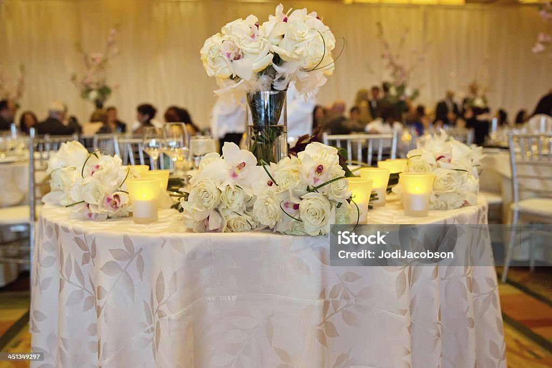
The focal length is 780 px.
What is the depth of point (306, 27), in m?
1.84
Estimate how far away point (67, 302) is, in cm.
189.8
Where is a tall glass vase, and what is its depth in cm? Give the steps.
Position in the image: (267, 125)
Opposite edges: (266, 91), (268, 162)
Size in the image = sqrt((268 - 266)**2 + (162 - 91)**2) = 71 px
Actual size ~ 18.0 cm
Depth = focal length * actual size / size in the image = 780 * 18.0 / 71 = 197.7 cm
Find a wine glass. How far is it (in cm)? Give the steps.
Position in the image: (176, 144)
Opposite edges: (173, 122), (176, 172)
Size in the image = sqrt((176 - 173)**2 + (172 - 122)**2) = 50 px
Actual size ~ 14.7 cm
Depth = focal length * actual size / size in the image = 780 * 14.7 / 50 = 229.3 cm
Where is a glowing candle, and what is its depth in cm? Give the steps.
Position in the image: (361, 195)
Opposite edges: (359, 178), (364, 223)
Size in the image = sqrt((364 - 359)**2 + (223 - 178)**2) = 45 px
Actual size ~ 10.7 cm
Depth = focal length * actual size / size in the image = 780 * 10.7 / 45 = 185.5 cm
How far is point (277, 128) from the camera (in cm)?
197.2
